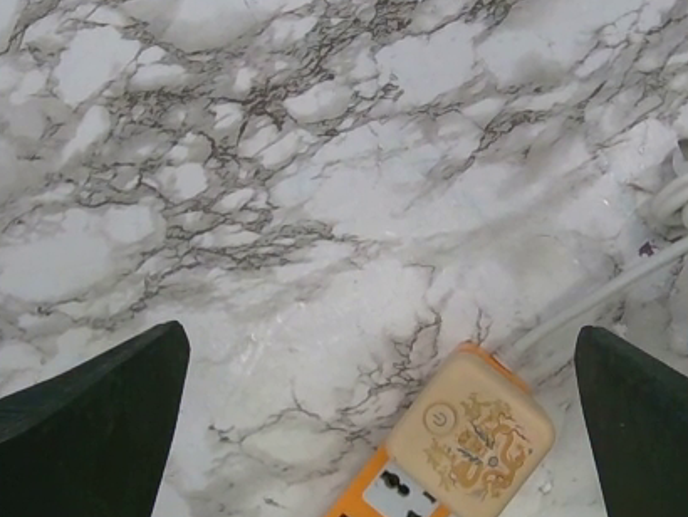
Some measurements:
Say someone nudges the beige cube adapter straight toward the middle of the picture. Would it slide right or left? Left
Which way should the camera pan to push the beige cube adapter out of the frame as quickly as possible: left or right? Left
